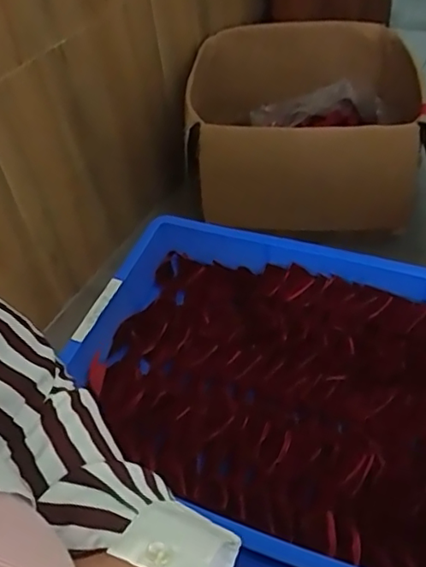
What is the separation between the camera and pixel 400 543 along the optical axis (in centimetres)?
53.0

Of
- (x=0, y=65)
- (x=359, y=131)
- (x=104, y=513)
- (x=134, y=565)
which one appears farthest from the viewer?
(x=359, y=131)

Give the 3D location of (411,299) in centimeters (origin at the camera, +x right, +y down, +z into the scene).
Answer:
(24.8, 2.0, 70.0)

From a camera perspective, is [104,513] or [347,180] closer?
[104,513]

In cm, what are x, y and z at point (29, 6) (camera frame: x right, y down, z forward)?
(-37.9, -57.2, 114.6)

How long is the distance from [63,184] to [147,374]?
85.3 centimetres

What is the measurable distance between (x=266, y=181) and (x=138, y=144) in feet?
1.683

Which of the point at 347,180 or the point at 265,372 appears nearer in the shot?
the point at 265,372

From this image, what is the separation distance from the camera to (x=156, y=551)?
27.5cm

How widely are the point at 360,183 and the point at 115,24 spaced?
0.754 meters

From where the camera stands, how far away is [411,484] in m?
0.582

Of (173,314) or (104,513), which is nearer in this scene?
(104,513)

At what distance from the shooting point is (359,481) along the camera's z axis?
58.2 cm

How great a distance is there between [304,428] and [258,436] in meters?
0.051

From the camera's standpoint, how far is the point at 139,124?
5.577 feet

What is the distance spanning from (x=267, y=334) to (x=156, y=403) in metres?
0.155

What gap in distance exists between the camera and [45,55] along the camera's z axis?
121.3cm

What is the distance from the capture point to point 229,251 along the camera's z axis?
78.2 cm

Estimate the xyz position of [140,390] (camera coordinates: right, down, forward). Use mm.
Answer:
(-85, 126, 679)

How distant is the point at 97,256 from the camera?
1.578m

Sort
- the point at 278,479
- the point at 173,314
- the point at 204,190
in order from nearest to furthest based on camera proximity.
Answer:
the point at 278,479
the point at 173,314
the point at 204,190

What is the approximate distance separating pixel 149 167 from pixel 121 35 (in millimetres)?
386

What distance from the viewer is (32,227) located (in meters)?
1.278
